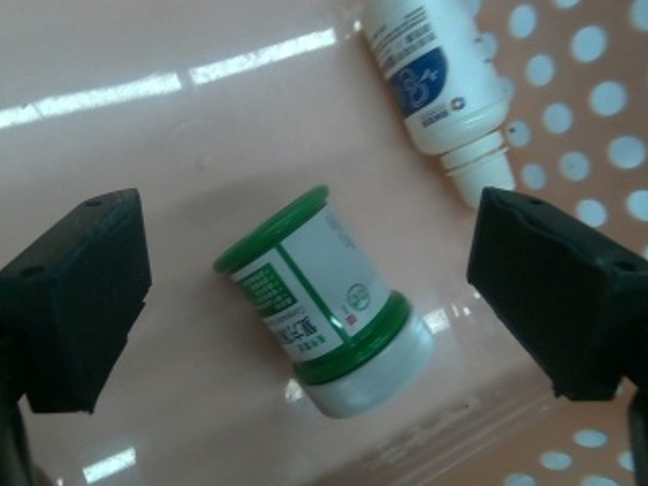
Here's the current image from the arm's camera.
Q1. Tell me the distance between the basket floor at (63, 152) and the white bottle at (426, 84).
A1. distance from the basket floor at (63, 152) to the white bottle at (426, 84) is roughly 112 millimetres

Q2. Give me the direct distance from the point at (225, 130) to the small green-and-white jar at (325, 304).
A2. A straight line from the point at (225, 130) to the small green-and-white jar at (325, 304) would be 69 millimetres long.

Q3. For my depth test, please say which of the white bottle at (426, 84) and the point at (308, 223) is the farther object.
A3. Between the white bottle at (426, 84) and the point at (308, 223), the one lying at greater depth is the white bottle at (426, 84).

Q4. Give the depth of the small green-and-white jar at (325, 304) relative to the camera.
A4. The distance from the camera to the small green-and-white jar at (325, 304) is 111 millimetres.

Q5. Can you tell how much farther the camera is from the point at (225, 130) than from the point at (616, 37)?
A5. Taking the point at (616, 37) as the reference, the point at (225, 130) is farther away by 29 millimetres.

Q6. Which is farther out, the point at (406, 106) or the point at (359, 397)?
A6. When the point at (406, 106) and the point at (359, 397) are compared by camera distance, the farther is the point at (406, 106).

Q7. Report the depth value at the basket floor at (63, 152).
A7. In camera coordinates, the basket floor at (63, 152) has a depth of 127 millimetres.

Q8. Range to the point at (254, 351)?
A8. The point at (254, 351) lies at roughly 143 millimetres from the camera.

